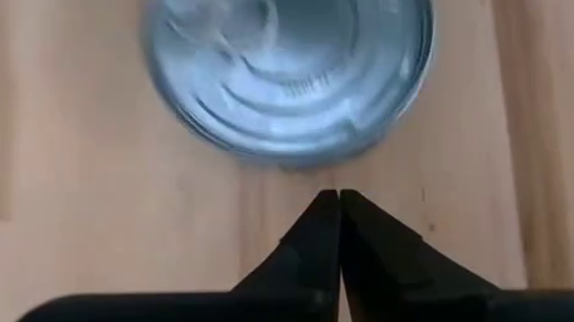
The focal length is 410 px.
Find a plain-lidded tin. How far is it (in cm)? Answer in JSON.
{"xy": [290, 22], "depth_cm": 12.6}
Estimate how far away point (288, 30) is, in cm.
12.6
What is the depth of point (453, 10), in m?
0.156
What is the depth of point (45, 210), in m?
0.150
